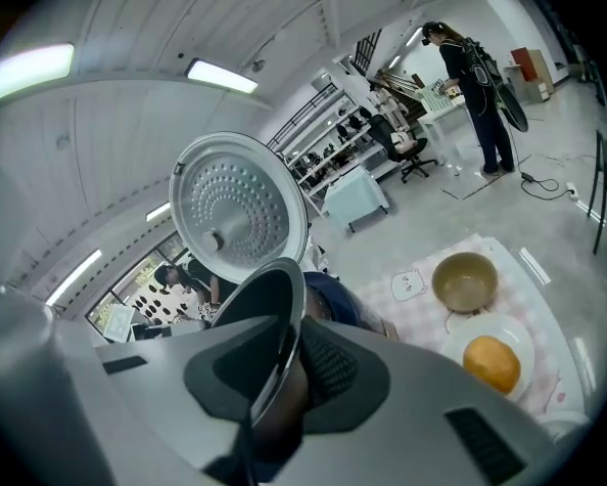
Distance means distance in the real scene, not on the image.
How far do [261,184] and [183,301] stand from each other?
4.554m

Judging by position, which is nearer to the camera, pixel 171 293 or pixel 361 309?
pixel 361 309

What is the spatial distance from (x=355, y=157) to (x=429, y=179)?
5.830 feet

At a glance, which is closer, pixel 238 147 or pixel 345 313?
pixel 345 313

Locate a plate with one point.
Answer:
(519, 339)

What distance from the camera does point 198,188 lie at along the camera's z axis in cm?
21.9

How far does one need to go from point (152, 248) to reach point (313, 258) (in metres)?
4.281

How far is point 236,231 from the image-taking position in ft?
0.823

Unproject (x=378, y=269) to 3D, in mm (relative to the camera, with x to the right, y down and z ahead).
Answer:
(725, 255, 1408)

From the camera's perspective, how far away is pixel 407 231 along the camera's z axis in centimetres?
148.4

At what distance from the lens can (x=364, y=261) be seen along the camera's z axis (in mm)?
1620

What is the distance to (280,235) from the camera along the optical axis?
0.238m

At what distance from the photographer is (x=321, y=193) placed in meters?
3.730

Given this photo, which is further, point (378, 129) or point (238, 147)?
point (378, 129)

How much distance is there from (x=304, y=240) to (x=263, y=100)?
3716 mm

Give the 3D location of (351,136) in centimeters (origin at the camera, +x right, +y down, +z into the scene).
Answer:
(89.0, -193.6, 244.8)

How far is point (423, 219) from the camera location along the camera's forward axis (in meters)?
1.418

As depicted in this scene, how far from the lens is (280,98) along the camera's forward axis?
259.3 centimetres
